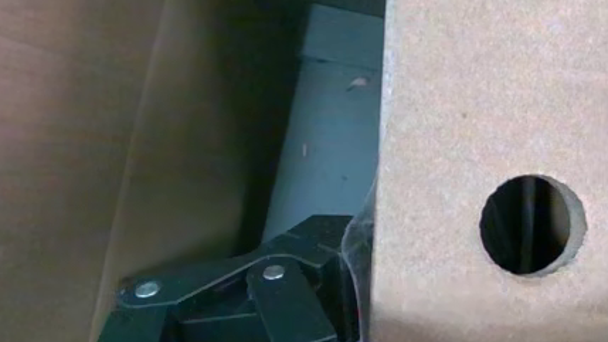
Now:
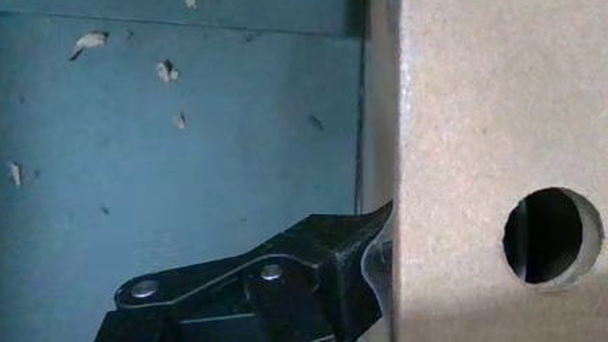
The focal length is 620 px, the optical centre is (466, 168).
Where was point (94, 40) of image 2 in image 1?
[362, 82]
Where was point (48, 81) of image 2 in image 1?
[333, 100]
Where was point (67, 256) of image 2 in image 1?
[317, 200]
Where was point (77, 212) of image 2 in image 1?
[329, 175]
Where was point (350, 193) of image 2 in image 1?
hidden
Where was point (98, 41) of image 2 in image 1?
[363, 83]
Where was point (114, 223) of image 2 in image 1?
[346, 186]
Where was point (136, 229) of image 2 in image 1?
[357, 192]
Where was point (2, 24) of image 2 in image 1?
[319, 67]
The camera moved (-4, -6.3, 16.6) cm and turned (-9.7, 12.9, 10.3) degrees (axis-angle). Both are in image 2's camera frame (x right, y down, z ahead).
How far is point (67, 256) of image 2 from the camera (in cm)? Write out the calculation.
In image 1: (317, 200)
Lens distortion: small
With the camera's turn undone = (317, 200) rotated by (9.7, -12.9, -10.3) degrees = (157, 135)
Disparity in y = 135 - 256 = -121 px
Pixels from centre = 135 - 168 = -33 px
Depth = (focal length * move down - pixels from centre * move ahead) / disparity = (620 * (-6.3) - (-33) * 16.6) / (-121) = (-3906 - (-547.8)) / (-121) = -3358.2 / (-121) = 27.8 cm
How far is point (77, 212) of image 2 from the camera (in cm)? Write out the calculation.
In image 1: (329, 175)
Lens distortion: small
With the camera's turn undone = (329, 175) rotated by (9.7, -12.9, -10.3) degrees = (164, 106)
Disparity in y = 106 - 212 = -106 px
Pixels from centre = 106 - 168 = -62 px
Depth = (focal length * move down - pixels from centre * move ahead) / disparity = (620 * (-6.3) - (-62) * 16.6) / (-106) = (-3906 - (-1029.2)) / (-106) = -2876.8 / (-106) = 27.1 cm
